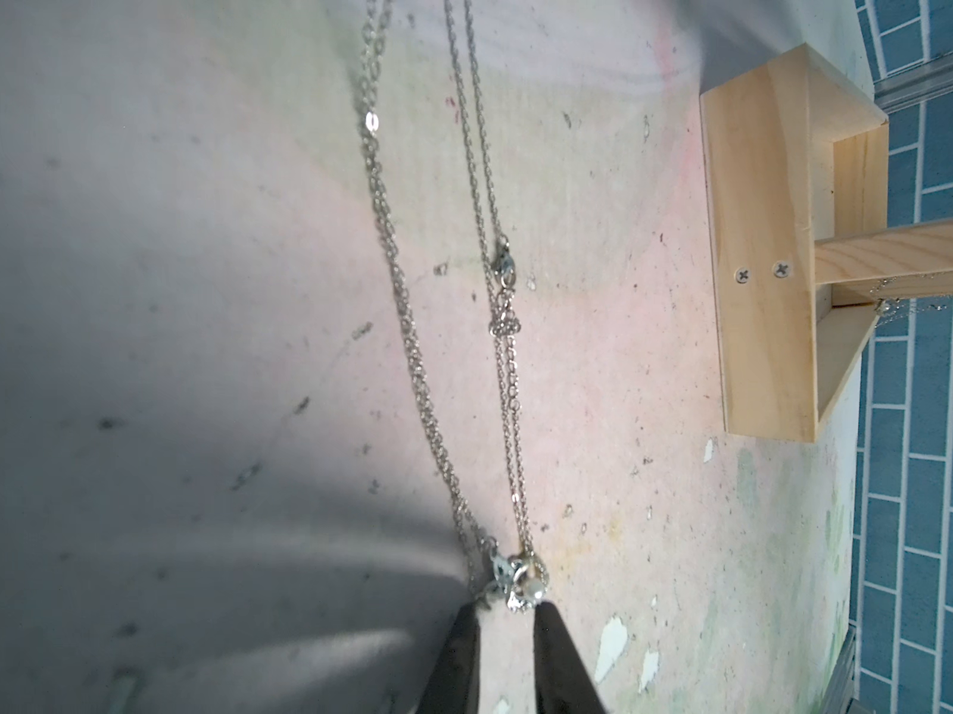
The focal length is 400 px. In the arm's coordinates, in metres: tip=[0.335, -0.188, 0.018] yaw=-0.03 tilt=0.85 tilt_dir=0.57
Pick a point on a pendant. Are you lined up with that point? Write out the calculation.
Pendant: at (516, 578)
Spot straight below the gripper: (483, 594)
Error right in the image ≈ 0.011 m
Error up in the image ≈ 0.001 m
Image right, in the arm's axes = (cos(yaw), sin(yaw)) = (cos(-0.03), sin(-0.03)) = (1.000, -0.030)
Image up, in the arm's axes = (-sin(yaw), cos(yaw)) = (0.030, 1.000)
Move = error right × image right + error up × image up = 0.011 × (1.000, -0.030) + 0.001 × (0.030, 1.000) = (0.011, 0.001) m
New position = tip + move = (0.335, -0.188) + (0.011, 0.001) = (0.346, -0.187) m
Length of the move = √(0.011² + 0.001²) = 0.011 m
Lined up (within 0.02 m)? 0.011 < 0.02, so yes
